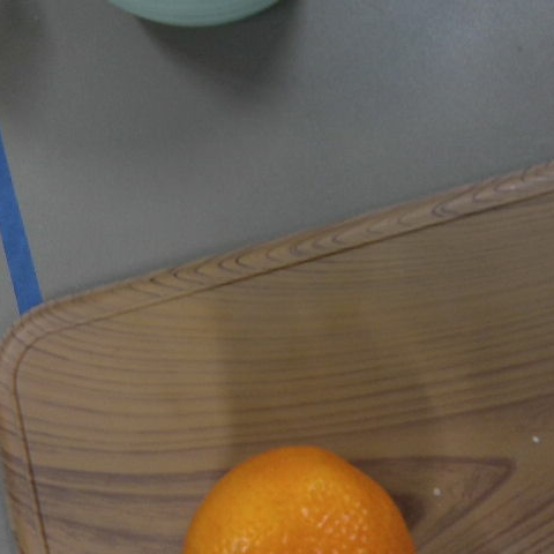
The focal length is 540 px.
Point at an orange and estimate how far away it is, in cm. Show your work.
Position in the image: (294, 499)
Edge pixels: (204, 499), (390, 499)
Span in the image = 390 - 204 = 186 px
Real span ≈ 5.6 cm
Distance = focal length × real span / span in the image = 540 × 5.6 / 186 = 16.3 cm
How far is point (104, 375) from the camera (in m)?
0.205
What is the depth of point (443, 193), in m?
0.225
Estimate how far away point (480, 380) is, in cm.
20.5
